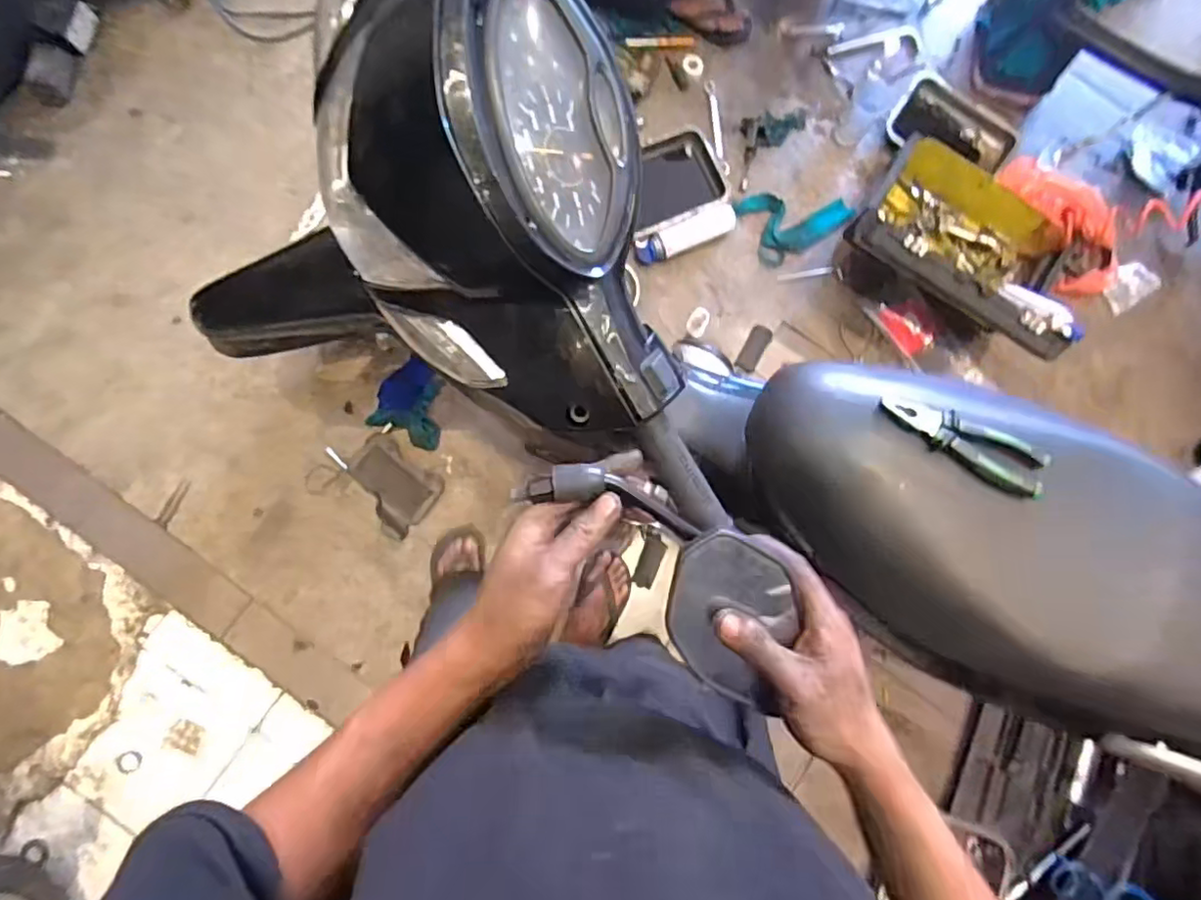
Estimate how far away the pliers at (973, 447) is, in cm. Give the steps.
Edge pixels: (878, 402), (1042, 484)
Actual size across the line of sight ~ 18.5 cm
Apparent size = sqrt((1042 - 878)**2 + (484 - 402)**2) = 183 px
Focal length ~ 620 px
Distance = focal length * actual size / apparent size = 620 * 18.5 / 183 = 62.7 cm
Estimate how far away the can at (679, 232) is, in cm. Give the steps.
Edge pixels: (635, 253), (735, 211)
Actual size across the line of sight ~ 27.0 cm
Apparent size = sqrt((735 - 635)**2 + (253 - 211)**2) = 108 px
Distance = focal length * actual size / apparent size = 620 * 27.0 / 108 = 155.0 cm
